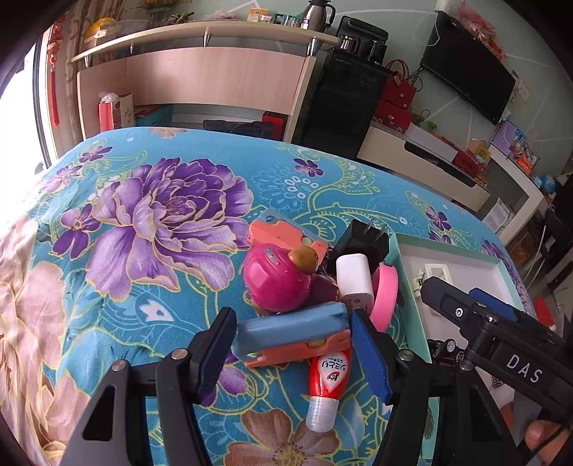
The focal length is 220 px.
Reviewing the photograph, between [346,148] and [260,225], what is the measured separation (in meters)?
1.174

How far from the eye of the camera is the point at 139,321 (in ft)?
0.415

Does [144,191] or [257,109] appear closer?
[144,191]

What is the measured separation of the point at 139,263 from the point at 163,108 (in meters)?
1.566

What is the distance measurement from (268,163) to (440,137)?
162.5 centimetres

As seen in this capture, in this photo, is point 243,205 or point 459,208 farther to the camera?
point 459,208

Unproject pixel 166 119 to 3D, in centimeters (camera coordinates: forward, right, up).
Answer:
(119.0, -89.7, 96.6)

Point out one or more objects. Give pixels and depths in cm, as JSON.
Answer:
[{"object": "tray", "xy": [447, 251], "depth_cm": 24.3}, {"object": "pink watch", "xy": [383, 293], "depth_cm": 14.7}, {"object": "black charger", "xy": [364, 238], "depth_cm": 17.6}, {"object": "red tube", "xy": [327, 379], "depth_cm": 12.4}, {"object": "pink-helmeted doll", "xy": [276, 277], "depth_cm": 11.0}, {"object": "white plug", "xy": [352, 274], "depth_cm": 16.1}]

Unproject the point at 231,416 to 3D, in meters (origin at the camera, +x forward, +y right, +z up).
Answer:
(0.106, -0.037, -0.102)

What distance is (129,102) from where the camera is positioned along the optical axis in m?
0.774

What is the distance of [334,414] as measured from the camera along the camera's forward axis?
0.109 metres

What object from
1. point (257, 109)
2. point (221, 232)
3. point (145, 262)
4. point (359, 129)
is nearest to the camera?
point (145, 262)

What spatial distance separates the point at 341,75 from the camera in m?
0.816

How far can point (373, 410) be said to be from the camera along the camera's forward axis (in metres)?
0.126

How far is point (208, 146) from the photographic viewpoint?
11.61 inches

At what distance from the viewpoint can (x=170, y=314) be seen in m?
0.138

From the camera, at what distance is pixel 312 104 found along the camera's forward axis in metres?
0.981

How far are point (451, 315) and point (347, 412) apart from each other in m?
0.097
